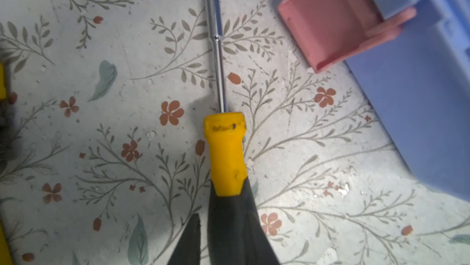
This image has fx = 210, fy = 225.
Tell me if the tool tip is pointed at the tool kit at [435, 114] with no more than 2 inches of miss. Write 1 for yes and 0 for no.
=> 0
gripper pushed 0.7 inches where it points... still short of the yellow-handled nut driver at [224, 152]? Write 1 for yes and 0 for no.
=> 1
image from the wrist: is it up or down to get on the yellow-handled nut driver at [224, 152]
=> up
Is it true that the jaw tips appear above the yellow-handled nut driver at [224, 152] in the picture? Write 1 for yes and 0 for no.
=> 0
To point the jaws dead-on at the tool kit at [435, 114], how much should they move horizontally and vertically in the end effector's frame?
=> right by 3.9 inches, then up by 1.7 inches
